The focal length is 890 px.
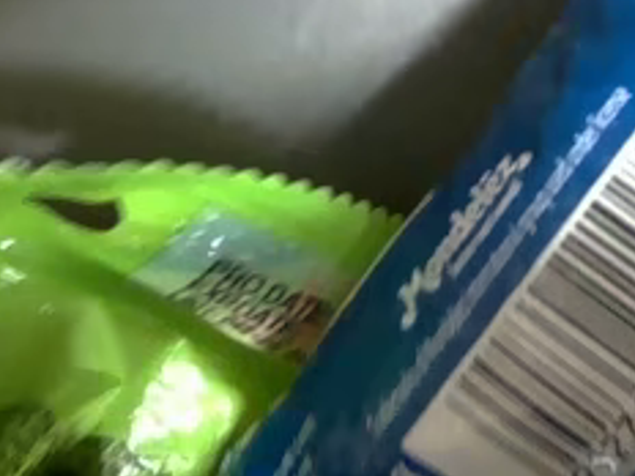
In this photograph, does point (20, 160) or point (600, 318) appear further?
point (20, 160)

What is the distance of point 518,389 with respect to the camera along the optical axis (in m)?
0.068

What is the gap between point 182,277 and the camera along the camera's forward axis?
0.083m

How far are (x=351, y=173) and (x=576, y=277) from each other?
0.042 meters

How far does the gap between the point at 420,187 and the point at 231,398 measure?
0.039 meters

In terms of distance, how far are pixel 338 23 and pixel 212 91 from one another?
16mm

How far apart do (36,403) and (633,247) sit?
0.177ft

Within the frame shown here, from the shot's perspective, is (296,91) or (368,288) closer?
(368,288)

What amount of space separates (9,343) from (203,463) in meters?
0.021

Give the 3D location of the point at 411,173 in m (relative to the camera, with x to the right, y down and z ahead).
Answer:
(0.011, -0.008, 0.106)

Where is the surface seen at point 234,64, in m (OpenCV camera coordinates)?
(-0.009, -0.020, 0.101)

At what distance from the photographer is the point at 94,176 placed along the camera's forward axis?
8.2 cm

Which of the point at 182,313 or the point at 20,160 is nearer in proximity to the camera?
the point at 182,313

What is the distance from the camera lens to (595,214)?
0.068 meters

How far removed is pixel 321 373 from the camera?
75 mm

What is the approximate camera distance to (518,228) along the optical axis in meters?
0.070

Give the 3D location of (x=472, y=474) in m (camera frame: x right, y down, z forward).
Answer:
(0.012, 0.018, 0.069)

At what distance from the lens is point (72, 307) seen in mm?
81

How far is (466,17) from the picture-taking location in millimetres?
99

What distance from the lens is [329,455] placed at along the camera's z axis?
0.072 metres
